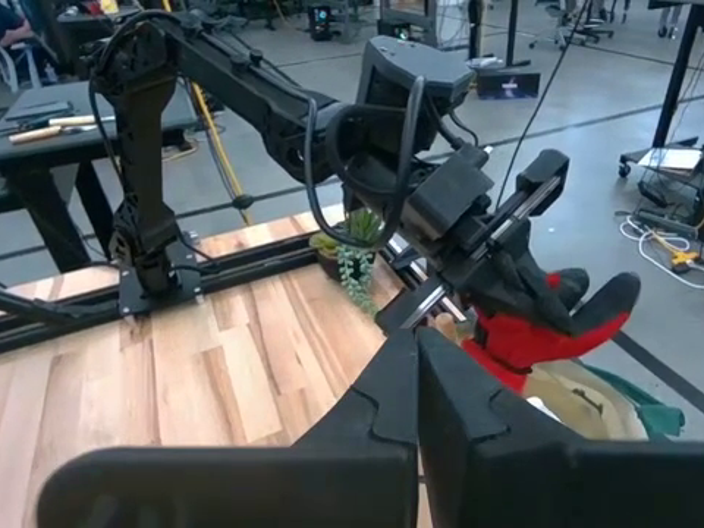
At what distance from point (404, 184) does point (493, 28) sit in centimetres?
583.9

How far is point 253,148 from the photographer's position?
376.7cm

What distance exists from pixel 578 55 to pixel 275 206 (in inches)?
174.65

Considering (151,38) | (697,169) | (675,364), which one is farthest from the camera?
(697,169)

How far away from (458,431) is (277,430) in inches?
20.66

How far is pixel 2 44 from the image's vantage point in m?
3.931

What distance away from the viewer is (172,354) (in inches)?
26.59

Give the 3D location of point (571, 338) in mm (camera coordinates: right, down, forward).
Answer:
(164, 55, 347)

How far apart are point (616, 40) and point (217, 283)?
264.05 inches

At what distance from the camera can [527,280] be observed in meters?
0.327

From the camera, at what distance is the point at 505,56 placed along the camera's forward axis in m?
4.986

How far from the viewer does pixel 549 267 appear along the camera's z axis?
2190 mm

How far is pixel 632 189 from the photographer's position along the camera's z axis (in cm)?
271.2

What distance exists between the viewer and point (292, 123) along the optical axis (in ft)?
1.311

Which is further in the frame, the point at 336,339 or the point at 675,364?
the point at 675,364

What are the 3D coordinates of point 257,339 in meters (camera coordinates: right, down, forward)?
(-0.135, 0.109, 0.686)

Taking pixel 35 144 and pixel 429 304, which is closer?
pixel 429 304

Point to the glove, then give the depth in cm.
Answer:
(543, 317), 32.1 cm
